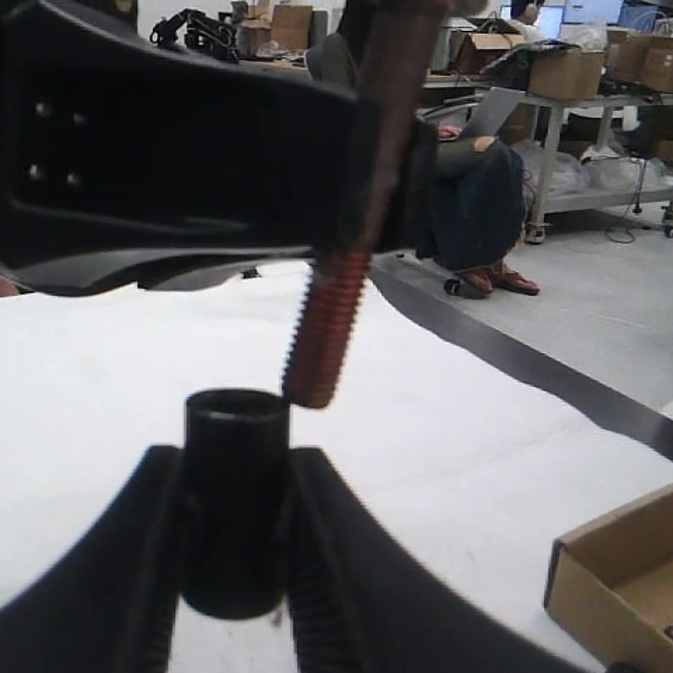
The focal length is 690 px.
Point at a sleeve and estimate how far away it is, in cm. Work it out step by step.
Location: (237, 422)
Endpoints: (227, 619), (235, 389)
Size in the image = √((235 − 227)² + (619 − 389)²) = 230 px
Physical size ≈ 3.5 cm
Depth = focal length × physical size / size in the image = 690 × 3.5 / 230 = 10.5 cm
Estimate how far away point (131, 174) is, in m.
0.128
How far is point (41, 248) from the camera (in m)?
0.131
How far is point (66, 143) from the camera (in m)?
0.137
